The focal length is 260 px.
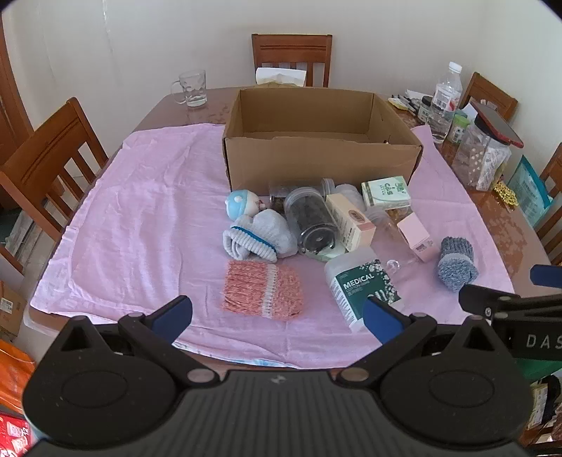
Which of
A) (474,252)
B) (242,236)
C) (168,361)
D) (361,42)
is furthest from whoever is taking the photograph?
(361,42)

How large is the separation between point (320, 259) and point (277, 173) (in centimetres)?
13.8

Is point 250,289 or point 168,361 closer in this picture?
point 168,361

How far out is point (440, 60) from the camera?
0.998 m

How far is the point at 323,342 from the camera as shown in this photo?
263 millimetres

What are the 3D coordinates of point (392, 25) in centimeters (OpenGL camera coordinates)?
(56.8, 105.4, -89.6)

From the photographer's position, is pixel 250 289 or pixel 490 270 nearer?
pixel 250 289

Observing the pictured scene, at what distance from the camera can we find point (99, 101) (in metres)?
1.149

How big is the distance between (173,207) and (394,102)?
0.714m

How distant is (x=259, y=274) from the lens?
279mm

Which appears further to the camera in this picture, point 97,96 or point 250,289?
point 97,96

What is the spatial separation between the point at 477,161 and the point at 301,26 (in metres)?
1.040

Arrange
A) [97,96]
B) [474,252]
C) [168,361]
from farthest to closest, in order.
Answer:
[97,96] → [474,252] → [168,361]

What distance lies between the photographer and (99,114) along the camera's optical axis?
1221mm

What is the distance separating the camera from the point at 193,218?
0.377 m

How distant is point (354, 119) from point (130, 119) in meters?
1.390

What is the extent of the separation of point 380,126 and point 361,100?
0.071 metres

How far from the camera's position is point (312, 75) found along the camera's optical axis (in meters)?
1.115

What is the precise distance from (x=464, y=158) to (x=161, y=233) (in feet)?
1.971

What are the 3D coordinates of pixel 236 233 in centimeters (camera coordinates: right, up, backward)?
(-4.9, 0.4, -30.3)

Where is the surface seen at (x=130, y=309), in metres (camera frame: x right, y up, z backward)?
(-0.182, -0.089, -0.278)

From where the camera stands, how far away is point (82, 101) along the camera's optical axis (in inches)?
44.27

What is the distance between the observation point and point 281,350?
25.8 centimetres
